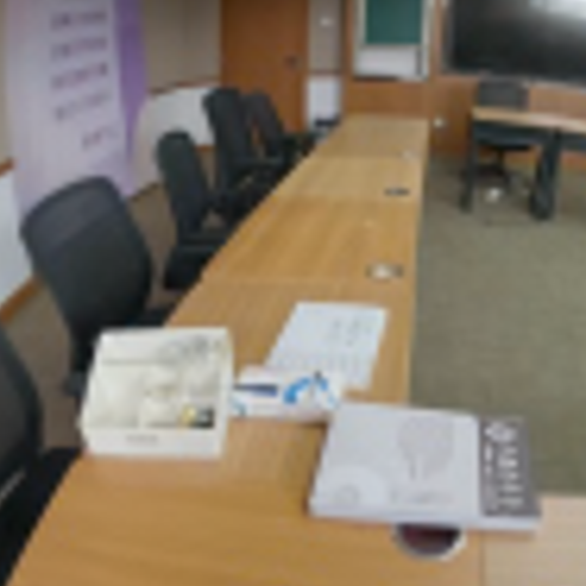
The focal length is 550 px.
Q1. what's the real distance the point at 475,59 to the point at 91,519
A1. around 17.5 feet

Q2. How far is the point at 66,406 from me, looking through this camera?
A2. around 7.1 feet

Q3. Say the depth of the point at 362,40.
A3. around 16.7 feet

